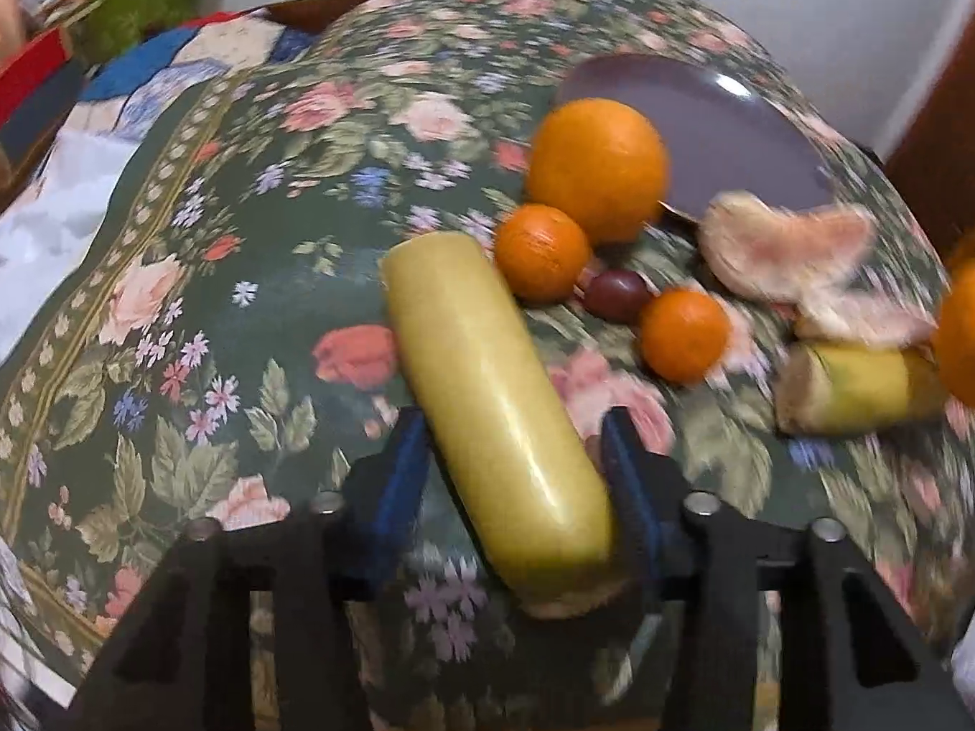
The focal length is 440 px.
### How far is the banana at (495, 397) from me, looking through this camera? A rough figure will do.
11 centimeters

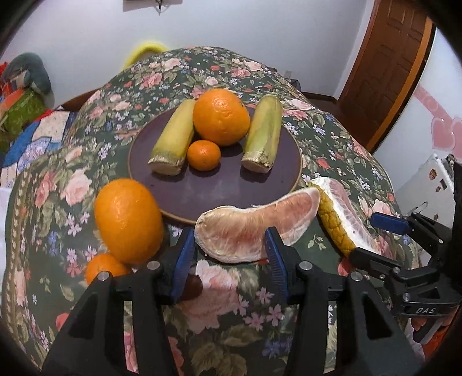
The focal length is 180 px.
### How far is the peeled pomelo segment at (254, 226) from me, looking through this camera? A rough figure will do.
12 centimeters

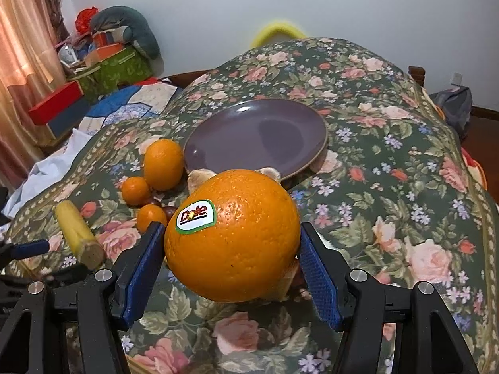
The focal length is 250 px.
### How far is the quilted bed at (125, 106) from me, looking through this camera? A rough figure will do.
101 centimeters

